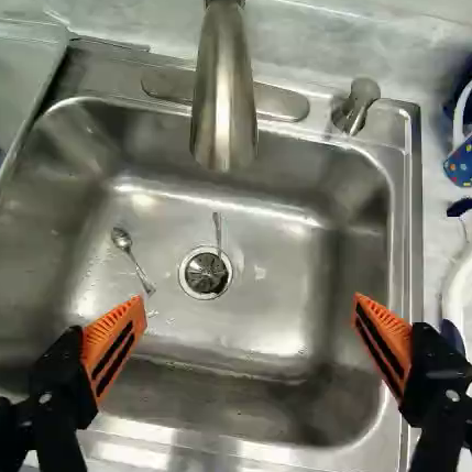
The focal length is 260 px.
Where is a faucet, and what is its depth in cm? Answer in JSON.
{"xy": [222, 128], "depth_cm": 18.0}
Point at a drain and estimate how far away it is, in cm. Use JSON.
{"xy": [206, 269], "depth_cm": 55.4}
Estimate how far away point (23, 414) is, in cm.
10.2
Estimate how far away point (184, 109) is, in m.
0.399
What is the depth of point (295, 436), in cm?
31.4
